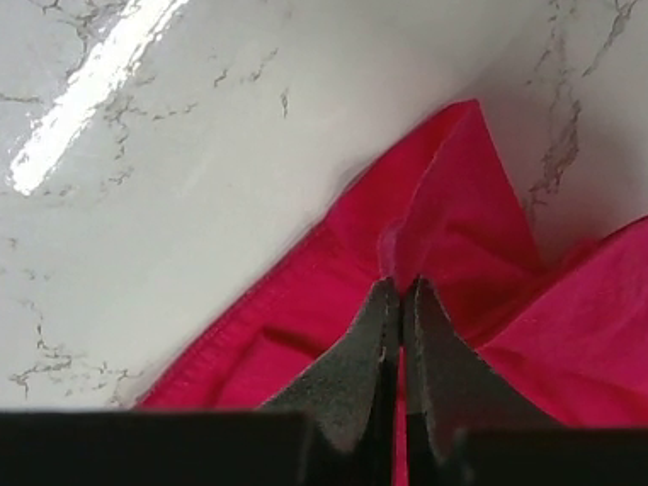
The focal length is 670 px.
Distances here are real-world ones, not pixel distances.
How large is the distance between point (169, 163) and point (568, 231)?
144mm

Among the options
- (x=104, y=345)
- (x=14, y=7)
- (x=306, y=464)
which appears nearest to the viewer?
(x=306, y=464)

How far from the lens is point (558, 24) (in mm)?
206

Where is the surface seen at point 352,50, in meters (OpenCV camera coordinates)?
(0.009, -0.062, 0.210)

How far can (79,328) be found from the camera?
0.257 m

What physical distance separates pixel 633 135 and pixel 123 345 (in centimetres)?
20.2

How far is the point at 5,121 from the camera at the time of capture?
0.725 ft

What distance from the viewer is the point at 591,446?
0.105 feet

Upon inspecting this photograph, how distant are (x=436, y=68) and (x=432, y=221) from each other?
0.169ft

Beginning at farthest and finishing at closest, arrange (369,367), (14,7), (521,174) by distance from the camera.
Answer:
(521,174), (14,7), (369,367)

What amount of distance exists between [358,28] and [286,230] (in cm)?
7.4

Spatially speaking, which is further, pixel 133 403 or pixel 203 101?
pixel 133 403

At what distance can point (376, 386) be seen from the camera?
3.44 inches

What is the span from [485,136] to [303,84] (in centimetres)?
6.4

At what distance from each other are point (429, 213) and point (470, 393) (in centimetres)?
14.7

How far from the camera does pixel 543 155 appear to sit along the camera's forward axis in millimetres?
227

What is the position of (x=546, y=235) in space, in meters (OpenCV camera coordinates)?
(0.083, -0.003, 0.241)

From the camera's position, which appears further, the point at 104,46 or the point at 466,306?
the point at 466,306

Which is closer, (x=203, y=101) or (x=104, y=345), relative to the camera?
(x=203, y=101)

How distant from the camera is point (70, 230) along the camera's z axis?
0.239 m

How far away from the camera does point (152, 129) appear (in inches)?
8.76

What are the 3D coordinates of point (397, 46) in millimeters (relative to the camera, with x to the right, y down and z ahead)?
(23, -63, 210)

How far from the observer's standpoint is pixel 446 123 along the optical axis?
219 millimetres
